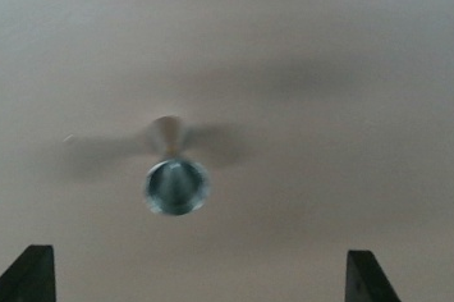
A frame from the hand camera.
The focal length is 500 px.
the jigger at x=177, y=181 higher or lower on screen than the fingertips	higher
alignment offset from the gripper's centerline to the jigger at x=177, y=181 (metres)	left 0.03, down 0.03
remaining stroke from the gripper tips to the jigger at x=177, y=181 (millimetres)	222
